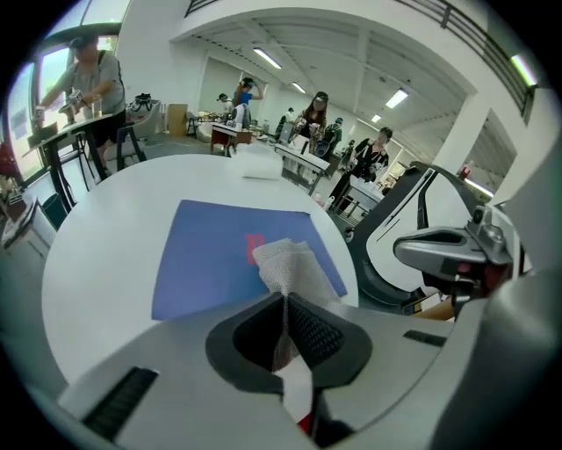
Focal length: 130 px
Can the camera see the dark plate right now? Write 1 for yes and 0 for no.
0
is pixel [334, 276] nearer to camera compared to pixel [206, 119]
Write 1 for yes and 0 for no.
1
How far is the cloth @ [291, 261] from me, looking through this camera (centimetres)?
10.7 cm.
